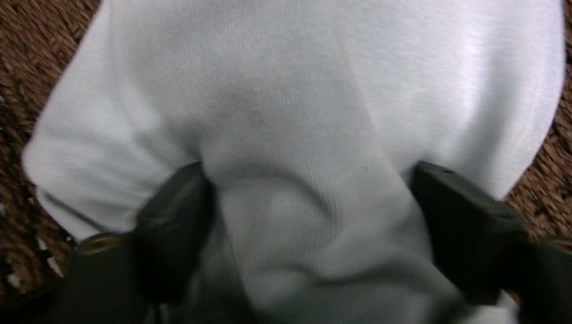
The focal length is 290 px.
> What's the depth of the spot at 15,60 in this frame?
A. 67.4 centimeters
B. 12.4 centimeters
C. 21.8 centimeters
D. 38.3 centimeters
B.
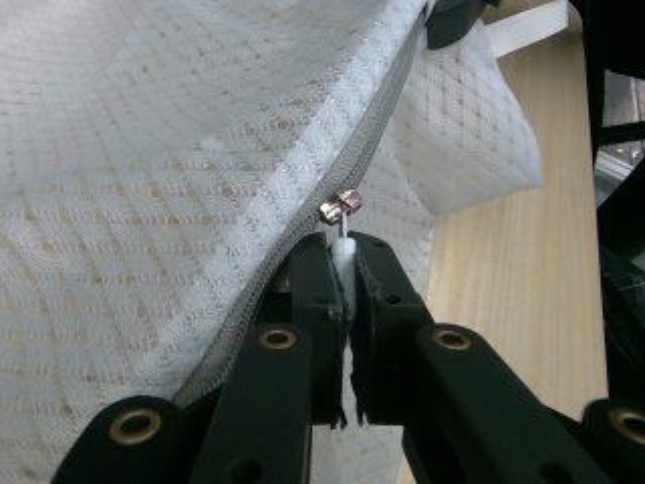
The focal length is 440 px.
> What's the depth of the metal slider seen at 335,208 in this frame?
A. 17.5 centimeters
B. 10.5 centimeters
B.
